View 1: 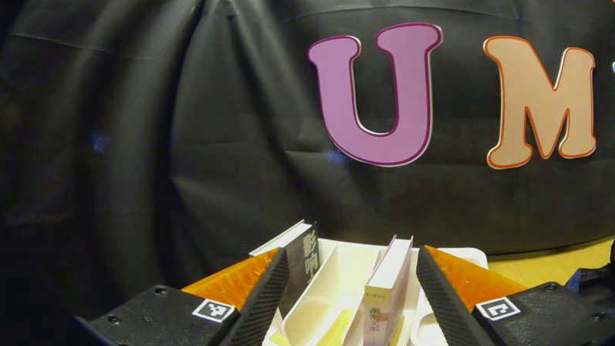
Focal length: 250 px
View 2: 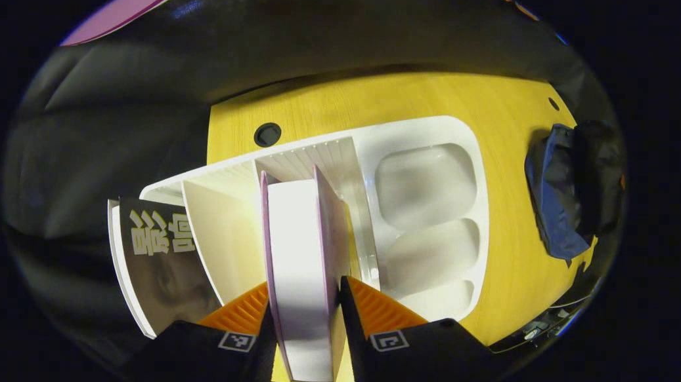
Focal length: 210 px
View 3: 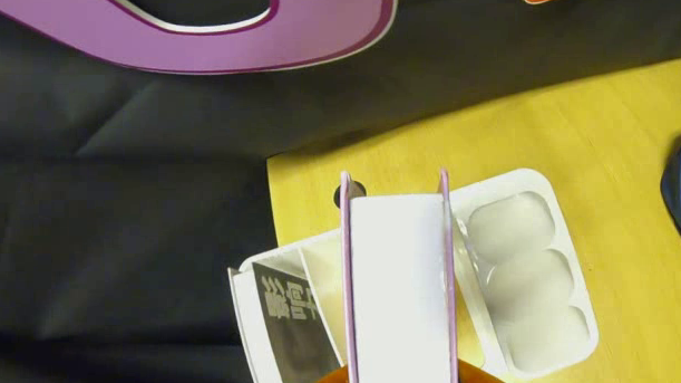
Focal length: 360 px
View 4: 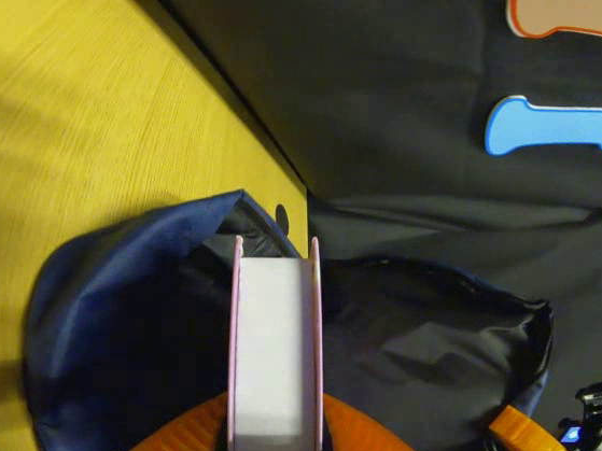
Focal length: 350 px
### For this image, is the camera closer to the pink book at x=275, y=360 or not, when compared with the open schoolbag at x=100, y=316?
Yes.

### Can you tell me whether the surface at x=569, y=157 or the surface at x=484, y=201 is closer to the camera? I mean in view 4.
The surface at x=569, y=157.

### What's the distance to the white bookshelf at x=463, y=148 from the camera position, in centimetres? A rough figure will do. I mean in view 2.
15 cm.

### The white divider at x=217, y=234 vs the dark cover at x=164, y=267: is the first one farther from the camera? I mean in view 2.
Yes.

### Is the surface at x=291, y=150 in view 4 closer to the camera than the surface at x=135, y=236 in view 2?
No.

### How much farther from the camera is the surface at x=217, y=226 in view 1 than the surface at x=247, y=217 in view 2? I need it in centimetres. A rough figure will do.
34 cm.

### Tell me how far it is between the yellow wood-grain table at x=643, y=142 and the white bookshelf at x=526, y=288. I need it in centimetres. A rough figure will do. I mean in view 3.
42 cm.

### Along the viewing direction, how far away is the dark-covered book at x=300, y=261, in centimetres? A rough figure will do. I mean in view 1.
37 cm.

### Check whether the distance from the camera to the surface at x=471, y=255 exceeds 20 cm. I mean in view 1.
Yes.

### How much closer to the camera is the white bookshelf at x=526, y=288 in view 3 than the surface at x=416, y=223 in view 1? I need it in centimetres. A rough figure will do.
26 cm.

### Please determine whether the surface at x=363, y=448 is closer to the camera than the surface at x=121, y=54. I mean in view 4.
Yes.

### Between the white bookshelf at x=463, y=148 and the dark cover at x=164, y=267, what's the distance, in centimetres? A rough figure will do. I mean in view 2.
29 cm.

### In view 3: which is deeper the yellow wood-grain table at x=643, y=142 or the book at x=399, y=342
The yellow wood-grain table.

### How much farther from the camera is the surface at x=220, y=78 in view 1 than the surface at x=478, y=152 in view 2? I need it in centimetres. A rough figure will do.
43 cm.

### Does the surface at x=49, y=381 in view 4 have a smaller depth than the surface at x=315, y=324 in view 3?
Yes.

